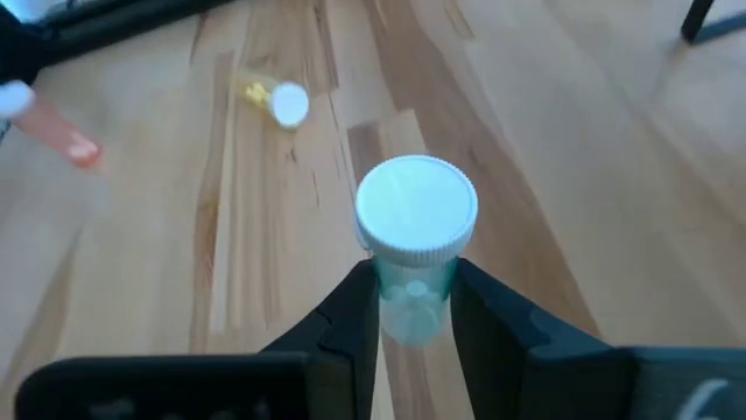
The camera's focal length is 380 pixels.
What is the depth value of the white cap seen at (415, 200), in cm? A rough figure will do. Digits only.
8
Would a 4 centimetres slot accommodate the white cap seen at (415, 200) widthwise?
yep
